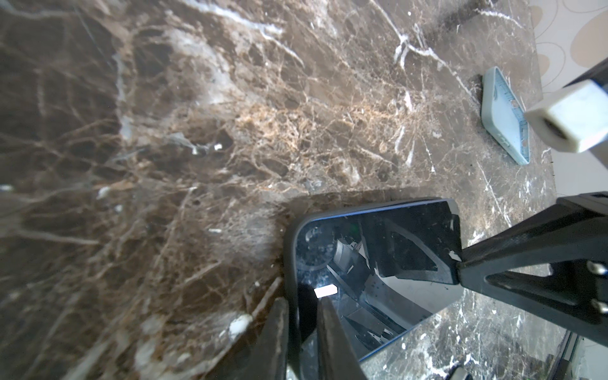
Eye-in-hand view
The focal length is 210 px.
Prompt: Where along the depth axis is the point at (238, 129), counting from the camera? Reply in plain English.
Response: The point at (238, 129) appears at a camera distance of 3.8 in.

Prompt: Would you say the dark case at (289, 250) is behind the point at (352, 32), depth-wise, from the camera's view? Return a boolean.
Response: false

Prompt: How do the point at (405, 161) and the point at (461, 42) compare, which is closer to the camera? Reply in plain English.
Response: Comparing the point at (405, 161) with the point at (461, 42), the nearer to the camera is the point at (405, 161).

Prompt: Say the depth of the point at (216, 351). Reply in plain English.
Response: The camera sees the point at (216, 351) at a depth of 3.3 in.

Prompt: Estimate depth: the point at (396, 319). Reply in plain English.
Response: The z-distance from the camera to the point at (396, 319) is 4.8 in.

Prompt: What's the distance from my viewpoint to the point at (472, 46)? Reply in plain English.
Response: The point at (472, 46) appears at a camera distance of 10.1 in.

